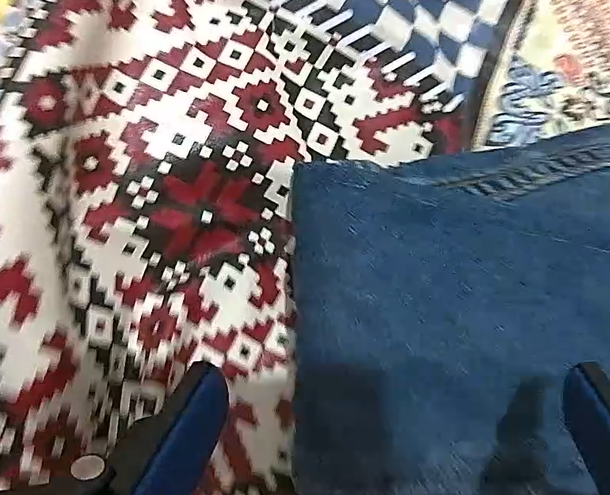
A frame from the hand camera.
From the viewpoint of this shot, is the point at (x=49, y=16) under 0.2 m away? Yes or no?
yes
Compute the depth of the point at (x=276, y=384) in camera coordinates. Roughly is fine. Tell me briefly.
Depth: 0.16 m.
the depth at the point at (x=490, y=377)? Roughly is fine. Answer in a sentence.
Its depth is about 0.12 m.
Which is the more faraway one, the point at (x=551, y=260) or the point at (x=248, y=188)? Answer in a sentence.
I'd go with the point at (x=248, y=188).
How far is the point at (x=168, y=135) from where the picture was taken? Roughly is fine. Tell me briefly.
0.15 m, roughly.
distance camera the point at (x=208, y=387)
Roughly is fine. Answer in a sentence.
The depth is 0.11 m.
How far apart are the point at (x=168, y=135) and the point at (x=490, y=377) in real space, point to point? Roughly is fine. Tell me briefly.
Roughly 0.12 m.
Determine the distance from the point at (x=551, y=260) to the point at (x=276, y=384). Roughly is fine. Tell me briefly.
Around 0.10 m.
